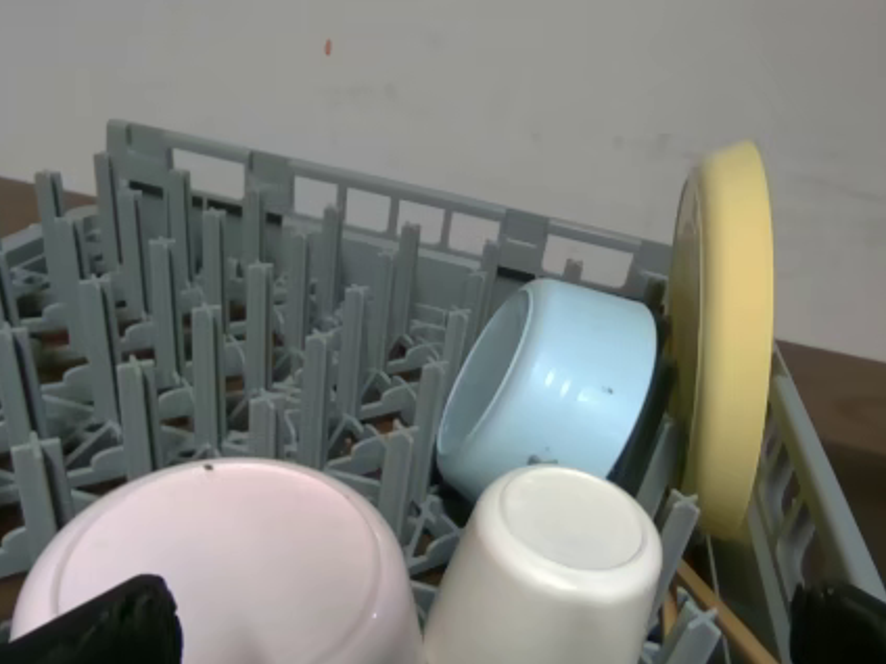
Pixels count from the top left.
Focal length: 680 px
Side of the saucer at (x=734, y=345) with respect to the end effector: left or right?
Right.
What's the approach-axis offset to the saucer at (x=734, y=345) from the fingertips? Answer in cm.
About 15.0 centimetres.
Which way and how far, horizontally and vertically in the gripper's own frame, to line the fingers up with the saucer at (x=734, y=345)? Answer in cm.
Right: 9.0 centimetres, down: 2.3 centimetres.
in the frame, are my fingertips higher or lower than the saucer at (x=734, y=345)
Lower.
